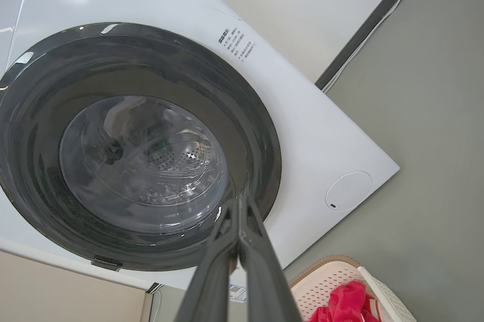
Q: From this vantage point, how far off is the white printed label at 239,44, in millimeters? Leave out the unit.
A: 319
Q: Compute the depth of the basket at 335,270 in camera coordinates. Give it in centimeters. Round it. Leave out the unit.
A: 41
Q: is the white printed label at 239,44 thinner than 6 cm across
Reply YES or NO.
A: YES
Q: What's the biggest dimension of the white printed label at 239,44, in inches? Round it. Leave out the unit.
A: 2
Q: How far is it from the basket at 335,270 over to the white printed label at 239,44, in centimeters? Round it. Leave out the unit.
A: 42
